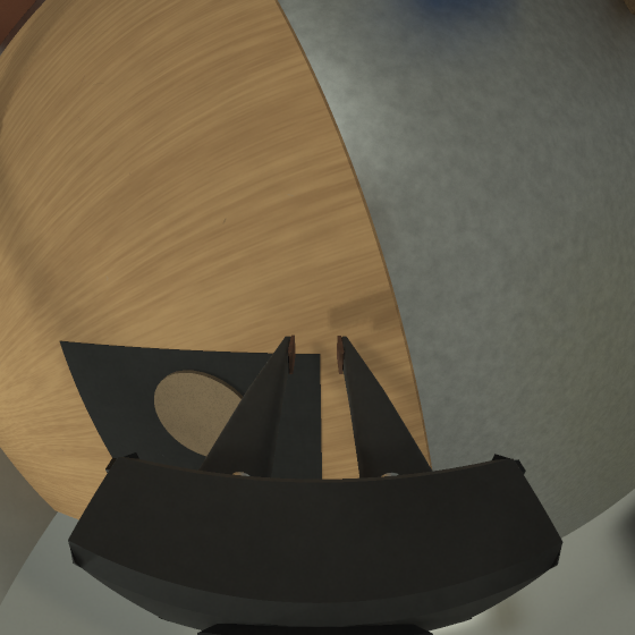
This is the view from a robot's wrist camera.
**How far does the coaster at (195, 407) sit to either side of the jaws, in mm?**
About 99 mm to the left.

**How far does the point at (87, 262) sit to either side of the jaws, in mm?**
About 185 mm to the left.

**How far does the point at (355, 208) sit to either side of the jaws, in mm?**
About 23 mm to the right.

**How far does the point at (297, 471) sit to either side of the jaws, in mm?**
About 17 mm to the left.

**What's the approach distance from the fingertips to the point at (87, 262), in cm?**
3.3 cm forward.

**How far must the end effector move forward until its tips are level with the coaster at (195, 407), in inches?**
Roughly 0.9 in.

